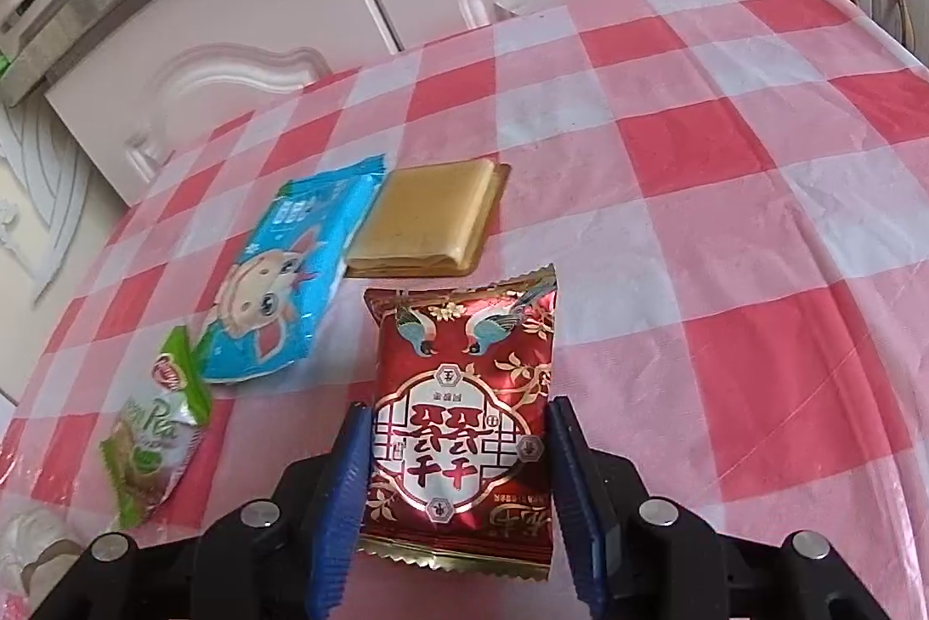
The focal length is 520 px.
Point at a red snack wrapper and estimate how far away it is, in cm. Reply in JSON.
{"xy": [465, 362], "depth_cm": 12.6}
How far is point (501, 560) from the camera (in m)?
0.10
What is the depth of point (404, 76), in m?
0.34
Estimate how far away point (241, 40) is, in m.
0.39
